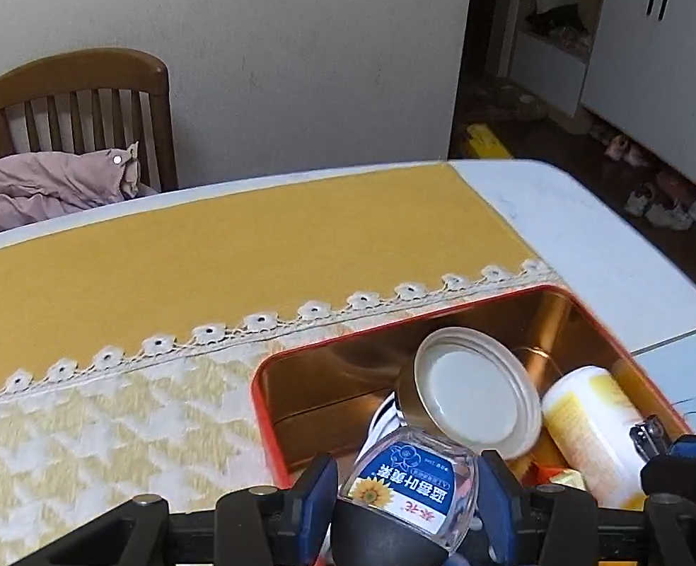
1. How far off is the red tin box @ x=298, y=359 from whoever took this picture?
24.7 centimetres
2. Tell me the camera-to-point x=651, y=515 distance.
8.0 centimetres
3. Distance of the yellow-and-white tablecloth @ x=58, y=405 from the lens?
28.9 centimetres
